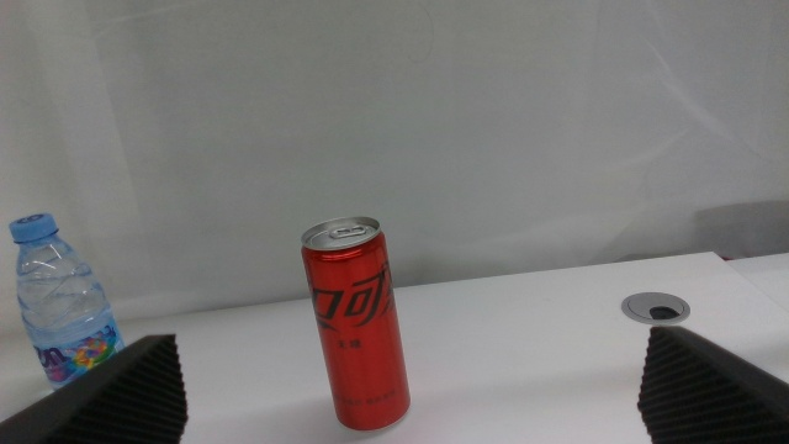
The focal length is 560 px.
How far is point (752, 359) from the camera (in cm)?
41.6
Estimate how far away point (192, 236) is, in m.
0.600
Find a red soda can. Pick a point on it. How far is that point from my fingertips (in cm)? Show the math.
Where the fingertips would meet: pixel (420, 375), depth ~ 11.9 cm
Red soda can: pixel (356, 328), depth ~ 36.1 cm
Forward = object depth - fingertip depth = 36.1 - 11.9 = 24.2 cm
Right of the fingertips ~ -2.6 cm
Down from the fingertips ~ 3.5 cm
Distance = sqrt(forward**2 + right**2 + down**2) = sqrt(24.2**2 + (-2.6)**2 + 3.5**2) = 24.6 cm
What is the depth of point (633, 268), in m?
0.578
